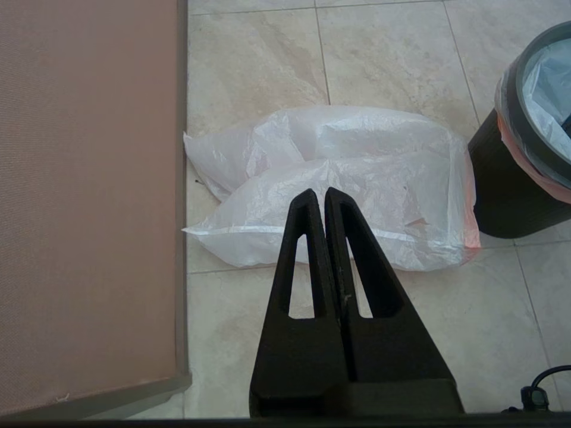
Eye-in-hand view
The estimated depth of the spot at (215, 264) from the camera is 69.5 cm.
The distance from the camera to the new bag located at (346, 178) is 63.4 cm.
The Euclidean distance from the new bag located at (346, 178) to the spot at (486, 304) measures 34.3 cm.
In the real scene, the spot at (180, 85) and the spot at (138, 84) are separated by 21.0 cm, point to point.
Seen from the camera, the spot at (75, 404) lies at a depth of 36.6 cm.
The distance between the camera and the spot at (180, 85) comes out to 80.3 cm.
The range from the camera to the spot at (138, 84) is 60.3 cm.
